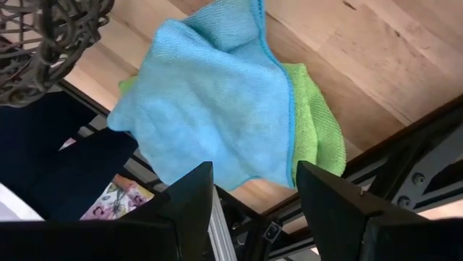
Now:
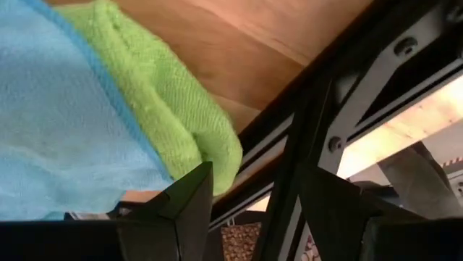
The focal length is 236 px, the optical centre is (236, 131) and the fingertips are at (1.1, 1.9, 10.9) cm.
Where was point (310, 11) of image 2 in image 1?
[415, 90]
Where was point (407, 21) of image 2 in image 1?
out of view
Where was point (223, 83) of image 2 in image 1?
[343, 123]
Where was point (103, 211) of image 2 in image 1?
[224, 186]
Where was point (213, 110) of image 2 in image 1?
[336, 130]
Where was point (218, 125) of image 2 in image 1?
[337, 140]
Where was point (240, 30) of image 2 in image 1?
[365, 92]
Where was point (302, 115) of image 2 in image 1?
[395, 158]
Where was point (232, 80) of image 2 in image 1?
[350, 123]
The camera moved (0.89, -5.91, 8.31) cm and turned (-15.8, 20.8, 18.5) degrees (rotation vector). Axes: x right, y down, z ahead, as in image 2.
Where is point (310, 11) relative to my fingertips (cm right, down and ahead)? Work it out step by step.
Same point in image 1: (415, 90)
Lens distortion: small
Corrected for the turn = (415, 90) rotated by (15.8, -20.8, -18.5) degrees = (289, -8)
Parallax in x = 289 - 310 = -21 px
Pixels from centre = 289 - 236 = 53 px
Depth = (focal length * move right - pixels from centre * move ahead) / parallax = (236 * 0.89 - 53 * 8.31) / (-21) = (210.04 - 440.43) / (-21) = -230.39 / (-21) = 11.0 cm
Right of the camera = (x - centre x) * depth / focal length = (310 - 236) * 11.0 / 236 = 3.4 cm
Down from the camera = (y - centre y) * depth / focal length = (11 - 131) * 11.0 / 236 = -5.6 cm
From the fingertips = (right, down, depth) - fingertips = (3.4, -5.6, 11.0) - (1.1, 1.9, 10.9) = (2.3, -7.5, 0.1) cm
Would the fingertips close on that exact spot? no
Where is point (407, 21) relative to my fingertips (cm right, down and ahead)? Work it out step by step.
Same point in image 1: out of view, so can't triangulate
Depth ~ 10.8 cm
Right of the camera = (x - centre x) * depth / focal length = (407 - 236) * 10.8 / 236 = 7.8 cm
Down from the camera = (y - centre y) * depth / focal length = (21 - 131) * 10.8 / 236 = -5.0 cm
From the fingertips = (right, down, depth) - fingertips = (7.8, -5.0, 10.8) - (1.1, 1.9, 10.9) = (6.7, -6.9, -0.1) cm
Would the fingertips close on that exact spot? no
